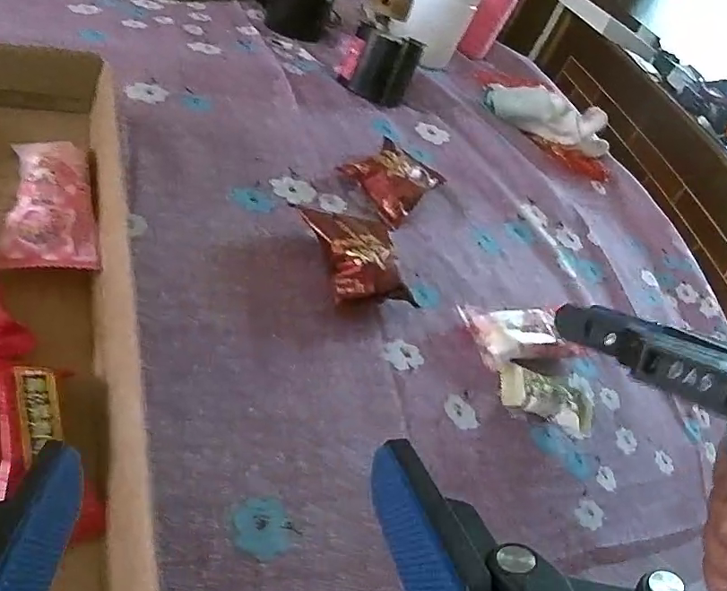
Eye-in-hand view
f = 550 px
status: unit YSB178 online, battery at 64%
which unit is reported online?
Unit YSB178 is reported online.
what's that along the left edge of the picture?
It's an open cardboard box with some wrapped items in it.
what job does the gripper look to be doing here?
sorting or packing wrapped snacks
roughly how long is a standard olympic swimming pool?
An Olympic swimming pool is 50 metres long.
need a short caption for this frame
Wrapped snacks on a floral tablecloth
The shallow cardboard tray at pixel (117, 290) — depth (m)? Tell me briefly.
Roughly 0.173 m from the viewpoint.
